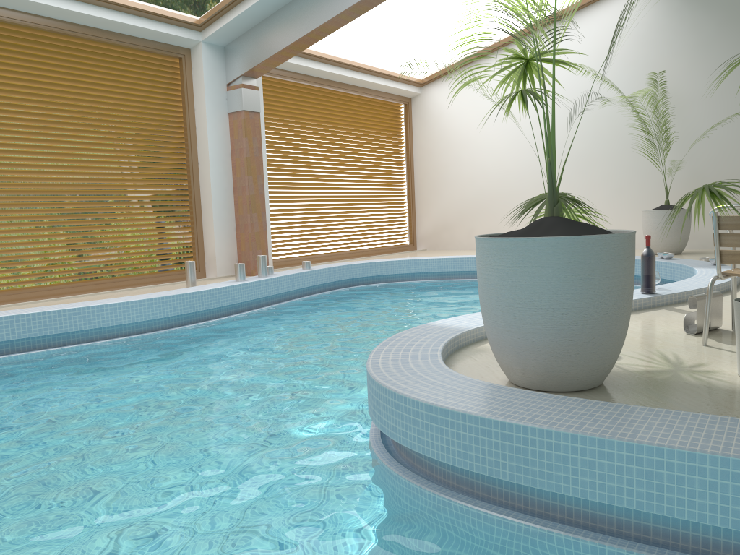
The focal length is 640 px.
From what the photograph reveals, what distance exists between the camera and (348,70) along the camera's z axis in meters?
10.7

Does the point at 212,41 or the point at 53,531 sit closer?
the point at 53,531

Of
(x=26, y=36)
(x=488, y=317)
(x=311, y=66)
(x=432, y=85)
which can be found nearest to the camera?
(x=488, y=317)

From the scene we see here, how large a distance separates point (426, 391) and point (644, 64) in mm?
9455

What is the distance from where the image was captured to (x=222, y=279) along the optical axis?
8.39 m

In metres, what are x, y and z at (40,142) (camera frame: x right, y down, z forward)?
(-3.64, -1.50, 7.09)

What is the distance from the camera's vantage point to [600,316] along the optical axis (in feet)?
8.14

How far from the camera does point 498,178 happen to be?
11.7 meters

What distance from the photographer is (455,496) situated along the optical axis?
228 cm

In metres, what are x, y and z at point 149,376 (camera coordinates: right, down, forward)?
(-1.49, 0.66, 4.31)

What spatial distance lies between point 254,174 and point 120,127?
1.75 m

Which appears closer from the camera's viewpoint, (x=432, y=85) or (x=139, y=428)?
(x=139, y=428)

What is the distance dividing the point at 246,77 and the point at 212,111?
0.64 meters

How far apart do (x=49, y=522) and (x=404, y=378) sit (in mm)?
1395

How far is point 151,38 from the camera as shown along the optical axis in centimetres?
784

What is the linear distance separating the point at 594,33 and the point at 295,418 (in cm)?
952

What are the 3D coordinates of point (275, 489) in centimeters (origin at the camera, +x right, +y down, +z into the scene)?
(-36, 80, 242)

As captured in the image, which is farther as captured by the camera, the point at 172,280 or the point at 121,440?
the point at 172,280

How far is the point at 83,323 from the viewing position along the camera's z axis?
5.53 meters

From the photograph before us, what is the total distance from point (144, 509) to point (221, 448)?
0.60 m

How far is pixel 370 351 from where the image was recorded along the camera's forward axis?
15.7 ft

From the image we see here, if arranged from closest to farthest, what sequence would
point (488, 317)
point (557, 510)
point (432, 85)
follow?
point (557, 510) < point (488, 317) < point (432, 85)

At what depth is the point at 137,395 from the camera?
383cm
